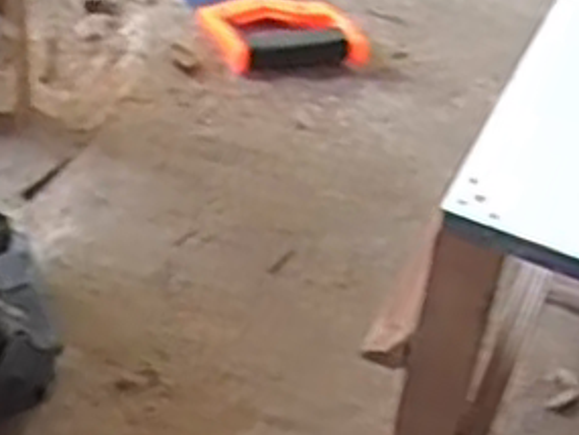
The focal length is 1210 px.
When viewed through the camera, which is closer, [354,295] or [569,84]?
[569,84]

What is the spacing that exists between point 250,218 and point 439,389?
0.24 metres

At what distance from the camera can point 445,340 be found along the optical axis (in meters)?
0.72

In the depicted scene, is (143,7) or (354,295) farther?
(143,7)

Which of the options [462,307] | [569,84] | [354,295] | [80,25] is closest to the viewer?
[462,307]

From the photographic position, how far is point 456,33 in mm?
1186

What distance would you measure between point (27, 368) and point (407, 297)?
238 millimetres

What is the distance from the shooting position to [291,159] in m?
0.99

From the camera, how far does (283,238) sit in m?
0.93

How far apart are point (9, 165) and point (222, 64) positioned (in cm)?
21.7

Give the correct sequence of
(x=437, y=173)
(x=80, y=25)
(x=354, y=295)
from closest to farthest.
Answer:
(x=354, y=295) → (x=437, y=173) → (x=80, y=25)

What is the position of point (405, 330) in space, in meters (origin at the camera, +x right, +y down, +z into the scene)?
(0.068, 0.067, 0.732)

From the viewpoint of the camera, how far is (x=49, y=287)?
2.785ft

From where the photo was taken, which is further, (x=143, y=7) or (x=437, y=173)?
(x=143, y=7)

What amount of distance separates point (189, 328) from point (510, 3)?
554mm

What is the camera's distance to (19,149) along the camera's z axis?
1.00 meters

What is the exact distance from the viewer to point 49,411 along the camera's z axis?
789 mm

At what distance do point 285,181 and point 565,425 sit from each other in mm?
287

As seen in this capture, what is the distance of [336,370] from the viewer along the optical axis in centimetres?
85.1

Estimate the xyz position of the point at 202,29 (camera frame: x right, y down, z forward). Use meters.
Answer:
(-0.081, -0.174, 1.113)

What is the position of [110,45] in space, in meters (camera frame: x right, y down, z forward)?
(-0.167, -0.160, 1.115)

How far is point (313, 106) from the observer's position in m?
1.05

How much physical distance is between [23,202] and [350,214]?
0.856 feet
